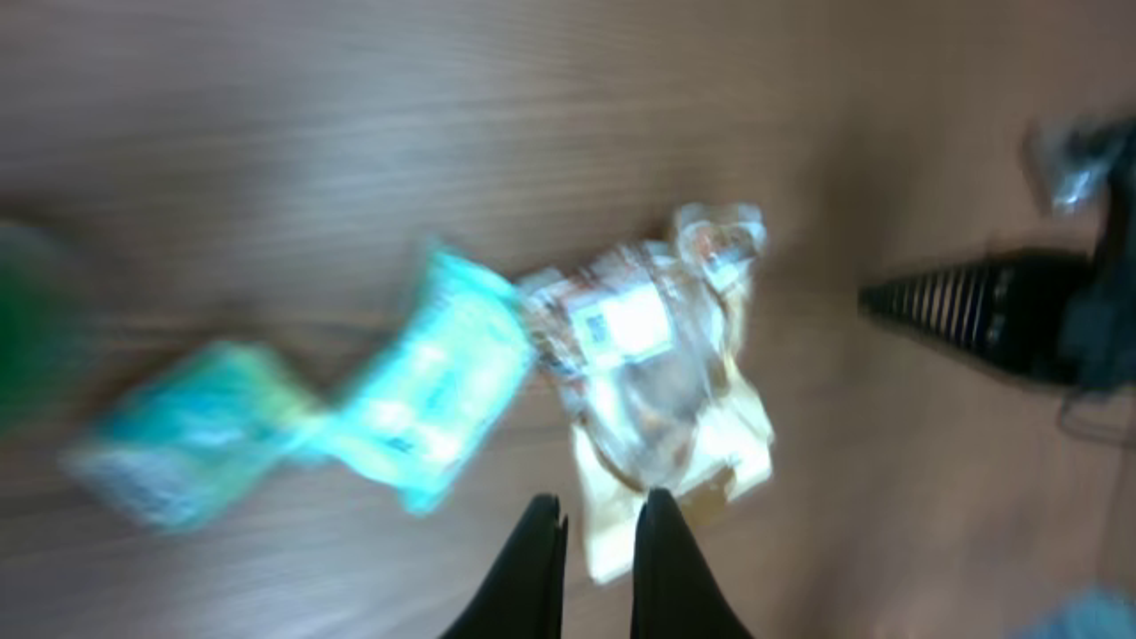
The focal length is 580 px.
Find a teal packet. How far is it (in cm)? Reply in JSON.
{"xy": [428, 398], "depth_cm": 27.1}
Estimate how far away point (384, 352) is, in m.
0.287
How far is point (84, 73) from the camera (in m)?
0.217
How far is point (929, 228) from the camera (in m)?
0.458
